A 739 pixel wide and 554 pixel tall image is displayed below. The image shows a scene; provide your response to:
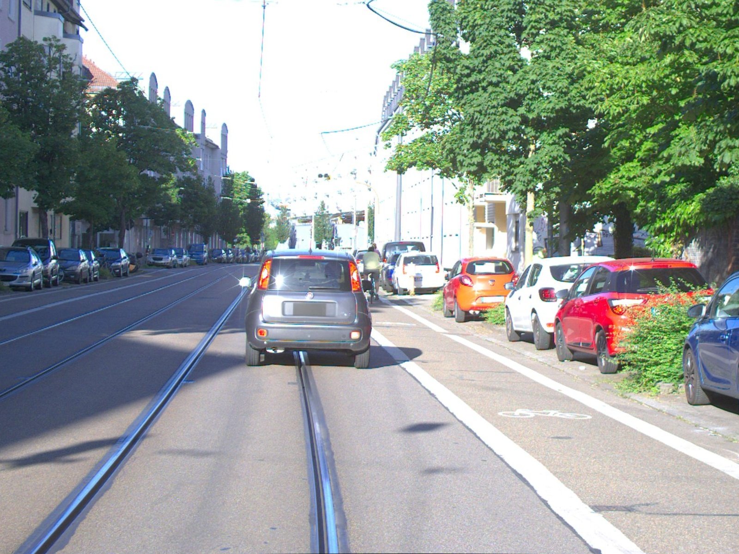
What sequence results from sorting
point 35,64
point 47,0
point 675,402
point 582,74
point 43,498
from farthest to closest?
point 47,0 > point 35,64 > point 582,74 > point 675,402 > point 43,498

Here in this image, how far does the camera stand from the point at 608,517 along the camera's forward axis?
9299 mm

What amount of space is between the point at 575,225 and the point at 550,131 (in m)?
10.1

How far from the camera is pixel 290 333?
1930 centimetres

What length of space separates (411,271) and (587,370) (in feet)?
108

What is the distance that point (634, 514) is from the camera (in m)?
9.53

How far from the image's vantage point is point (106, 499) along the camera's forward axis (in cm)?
956

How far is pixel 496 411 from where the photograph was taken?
15438 millimetres

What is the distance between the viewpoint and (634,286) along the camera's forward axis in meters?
20.9

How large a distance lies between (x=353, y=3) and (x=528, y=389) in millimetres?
10142

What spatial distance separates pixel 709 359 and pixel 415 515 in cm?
769

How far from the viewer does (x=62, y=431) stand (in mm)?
12814

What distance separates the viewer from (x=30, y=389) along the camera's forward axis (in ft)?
53.6

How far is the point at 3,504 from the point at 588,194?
29156 mm

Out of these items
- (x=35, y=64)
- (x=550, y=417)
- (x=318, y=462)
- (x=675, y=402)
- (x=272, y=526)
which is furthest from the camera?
(x=35, y=64)

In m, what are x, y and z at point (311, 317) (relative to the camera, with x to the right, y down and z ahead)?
(-0.71, 0.49, 19.35)

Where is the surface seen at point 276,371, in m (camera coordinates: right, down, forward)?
(-1.13, 1.15, 19.29)

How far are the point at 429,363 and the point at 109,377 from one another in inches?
211

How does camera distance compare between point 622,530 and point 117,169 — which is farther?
point 117,169

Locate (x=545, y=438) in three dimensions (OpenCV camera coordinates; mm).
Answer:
(1479, 1352, 13293)

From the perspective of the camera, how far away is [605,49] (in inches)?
1355

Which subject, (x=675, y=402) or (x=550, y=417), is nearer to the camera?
(x=550, y=417)

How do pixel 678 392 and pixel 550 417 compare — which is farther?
pixel 678 392
